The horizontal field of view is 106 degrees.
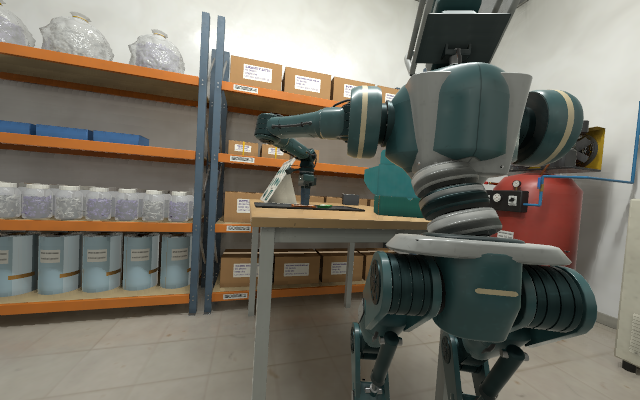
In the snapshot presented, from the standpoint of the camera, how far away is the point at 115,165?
6.237ft

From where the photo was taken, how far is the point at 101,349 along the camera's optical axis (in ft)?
4.112

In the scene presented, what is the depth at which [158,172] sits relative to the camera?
1986 millimetres

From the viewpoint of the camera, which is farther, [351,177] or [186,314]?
[351,177]

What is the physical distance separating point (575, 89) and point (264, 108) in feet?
8.790

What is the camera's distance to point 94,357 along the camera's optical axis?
1.195m

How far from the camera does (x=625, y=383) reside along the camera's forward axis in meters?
1.242

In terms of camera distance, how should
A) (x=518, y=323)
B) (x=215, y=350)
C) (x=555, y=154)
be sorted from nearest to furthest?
(x=518, y=323)
(x=555, y=154)
(x=215, y=350)

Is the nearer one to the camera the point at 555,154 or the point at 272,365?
the point at 555,154

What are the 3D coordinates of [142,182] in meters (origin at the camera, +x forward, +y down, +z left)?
(1.958, -0.141, 1.430)

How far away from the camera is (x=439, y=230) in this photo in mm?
466

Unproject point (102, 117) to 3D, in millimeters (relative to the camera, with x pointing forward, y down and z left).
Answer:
(1862, -632, 1666)

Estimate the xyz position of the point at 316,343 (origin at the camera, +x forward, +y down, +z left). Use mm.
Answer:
(1413, 834, 20)

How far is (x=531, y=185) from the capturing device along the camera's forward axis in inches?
69.86

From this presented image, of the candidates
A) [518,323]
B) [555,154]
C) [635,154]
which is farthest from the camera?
[635,154]

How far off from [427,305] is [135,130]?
7.705 feet

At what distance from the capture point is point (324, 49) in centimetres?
232.5

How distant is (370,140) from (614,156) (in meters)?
2.480

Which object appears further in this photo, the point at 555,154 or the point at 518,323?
the point at 555,154

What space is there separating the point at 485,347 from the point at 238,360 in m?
1.143

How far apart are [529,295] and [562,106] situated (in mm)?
409

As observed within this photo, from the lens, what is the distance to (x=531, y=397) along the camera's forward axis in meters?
1.115

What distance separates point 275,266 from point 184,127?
1.372 metres
